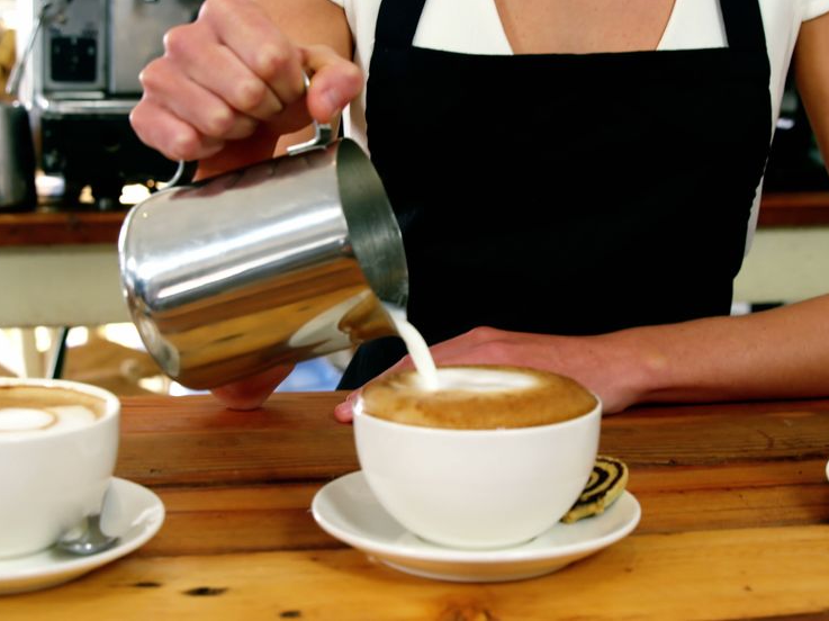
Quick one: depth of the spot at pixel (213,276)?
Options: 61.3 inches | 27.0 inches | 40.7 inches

40.7 inches

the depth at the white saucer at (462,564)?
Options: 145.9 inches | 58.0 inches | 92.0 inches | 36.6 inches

36.6 inches

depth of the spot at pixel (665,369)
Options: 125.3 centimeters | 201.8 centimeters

125.3 centimeters

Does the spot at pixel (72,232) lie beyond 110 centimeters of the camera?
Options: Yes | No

Yes

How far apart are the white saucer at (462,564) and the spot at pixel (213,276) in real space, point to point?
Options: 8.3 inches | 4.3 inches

8.3 inches

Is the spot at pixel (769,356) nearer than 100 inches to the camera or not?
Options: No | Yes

Yes

